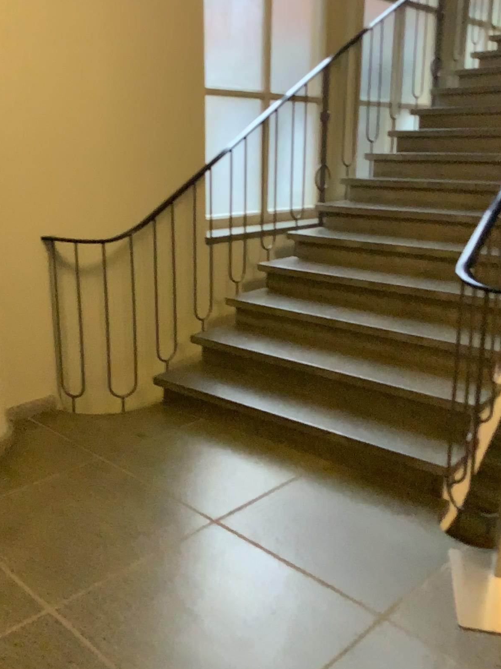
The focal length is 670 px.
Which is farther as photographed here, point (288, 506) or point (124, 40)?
point (124, 40)

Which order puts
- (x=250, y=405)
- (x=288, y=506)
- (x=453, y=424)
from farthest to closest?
(x=250, y=405)
(x=453, y=424)
(x=288, y=506)

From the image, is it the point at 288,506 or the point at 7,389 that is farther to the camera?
the point at 7,389

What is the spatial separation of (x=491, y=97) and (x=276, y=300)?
234cm

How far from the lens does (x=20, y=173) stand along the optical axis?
10.2ft

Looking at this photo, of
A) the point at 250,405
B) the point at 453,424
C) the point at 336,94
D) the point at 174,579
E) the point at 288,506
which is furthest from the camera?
the point at 336,94

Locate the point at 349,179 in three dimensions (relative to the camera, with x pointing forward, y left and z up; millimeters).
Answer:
(4728, -706, 1102)

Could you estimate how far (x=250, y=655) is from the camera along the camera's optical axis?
186 centimetres

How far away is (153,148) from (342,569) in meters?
2.47

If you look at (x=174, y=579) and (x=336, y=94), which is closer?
(x=174, y=579)

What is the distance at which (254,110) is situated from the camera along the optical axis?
14.7ft

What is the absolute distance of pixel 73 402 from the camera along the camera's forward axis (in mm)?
3540

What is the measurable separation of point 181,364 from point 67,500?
1.25 m

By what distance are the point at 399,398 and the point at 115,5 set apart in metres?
2.42

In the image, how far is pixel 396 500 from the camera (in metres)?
2.70

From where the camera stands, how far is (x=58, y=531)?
7.90ft

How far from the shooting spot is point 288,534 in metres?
2.43

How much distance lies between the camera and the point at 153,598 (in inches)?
81.8

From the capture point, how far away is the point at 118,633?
6.32ft

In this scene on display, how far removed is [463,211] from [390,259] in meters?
0.64

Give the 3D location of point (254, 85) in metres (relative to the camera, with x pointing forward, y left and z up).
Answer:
(4.43, -0.03, 1.69)

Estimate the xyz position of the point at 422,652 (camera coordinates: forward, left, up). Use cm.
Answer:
(189, -47, -87)

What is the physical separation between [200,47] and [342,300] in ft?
5.50
